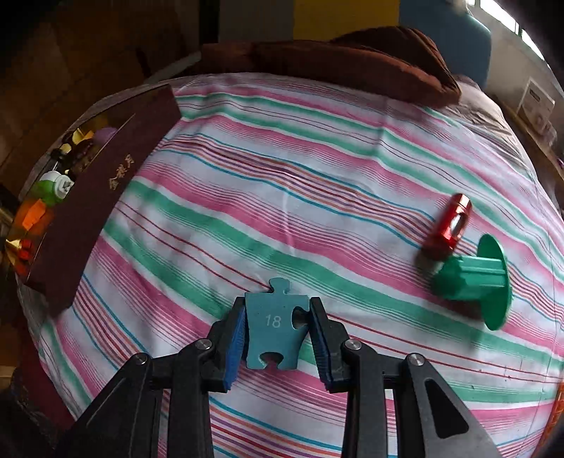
The actual distance between pixel (298,130) and pixel (319,115) is close to 4.3 cm.
As the crow flies, pixel (385,137) to pixel (233,421) is 27.9 cm.
Between pixel (233,421) and pixel (319,115), the greater distance from the camera belongs to pixel (319,115).
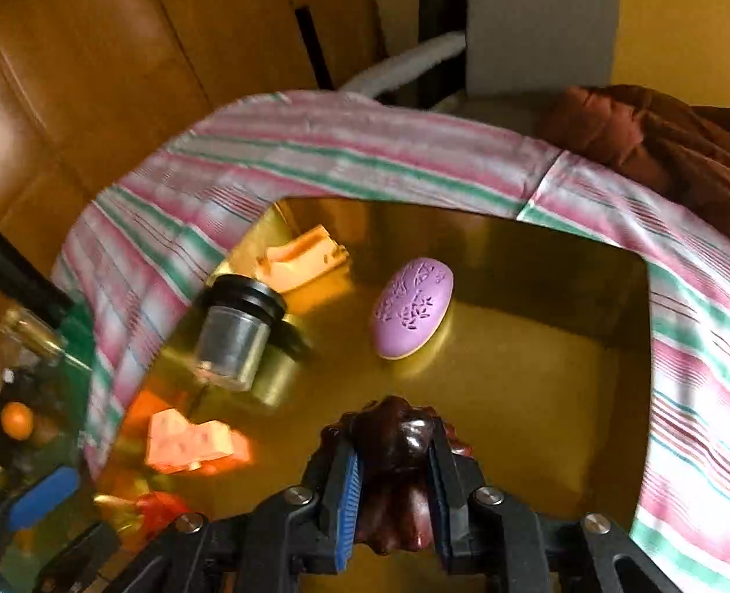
The actual distance between pixel (526,541) and pixel (391,505) is close to 5.1 cm.
As the crow flies, pixel (474,152) to pixel (135,447) is 39.9 cm.
Between pixel (526,541) and pixel (374,527), the greater distance from the camera belongs to pixel (374,527).
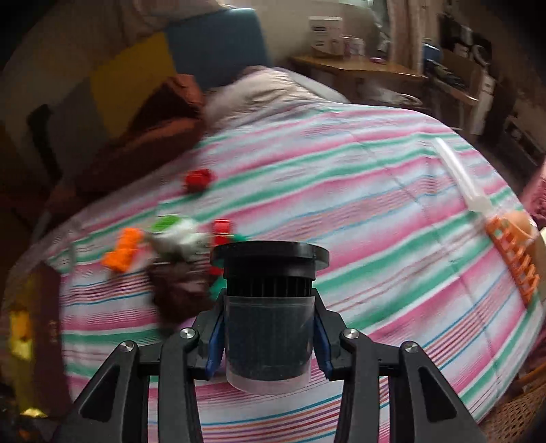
The actual distance between pixel (314,159) and pixel (227,348) is close to 27.0 cm.
As the crow flies, pixel (325,102) to pixel (388,332) is 45.0 cm.
Between pixel (388,332) and pixel (101,198), the greater distance from the camera belongs to pixel (101,198).
